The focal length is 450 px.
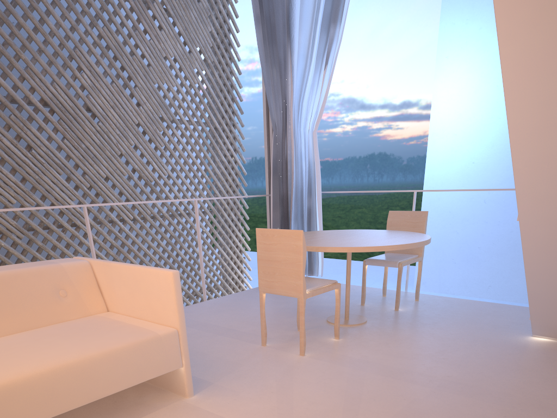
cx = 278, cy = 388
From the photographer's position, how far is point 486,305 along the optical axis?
82.0 inches

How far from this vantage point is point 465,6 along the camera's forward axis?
6681mm

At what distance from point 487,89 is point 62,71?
256 inches

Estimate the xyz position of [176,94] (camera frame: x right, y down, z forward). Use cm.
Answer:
(-87, -252, 384)

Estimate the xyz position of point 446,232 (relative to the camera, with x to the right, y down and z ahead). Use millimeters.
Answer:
(2977, -2773, 7940)

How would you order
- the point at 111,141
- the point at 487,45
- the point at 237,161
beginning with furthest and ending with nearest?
the point at 487,45 → the point at 237,161 → the point at 111,141

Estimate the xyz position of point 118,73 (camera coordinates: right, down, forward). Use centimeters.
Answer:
(-120, -238, 338)

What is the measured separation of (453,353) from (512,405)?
395 millimetres

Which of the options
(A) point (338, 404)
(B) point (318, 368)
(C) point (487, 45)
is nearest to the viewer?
(A) point (338, 404)

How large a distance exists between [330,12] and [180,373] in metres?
1.88

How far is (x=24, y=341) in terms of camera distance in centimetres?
106

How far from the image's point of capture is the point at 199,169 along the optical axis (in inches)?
167

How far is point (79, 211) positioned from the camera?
333 cm

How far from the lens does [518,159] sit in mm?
943

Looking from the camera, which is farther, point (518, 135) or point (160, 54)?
point (160, 54)

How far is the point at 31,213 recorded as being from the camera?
3068 mm

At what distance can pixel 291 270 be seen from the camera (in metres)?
1.44

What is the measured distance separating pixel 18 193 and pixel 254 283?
6.92 metres

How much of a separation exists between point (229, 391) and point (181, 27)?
397 cm

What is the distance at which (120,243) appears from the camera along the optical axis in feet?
16.3

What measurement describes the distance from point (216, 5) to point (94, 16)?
4.70 feet

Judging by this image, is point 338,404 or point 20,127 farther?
point 20,127

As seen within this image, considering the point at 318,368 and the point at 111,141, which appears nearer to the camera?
the point at 318,368
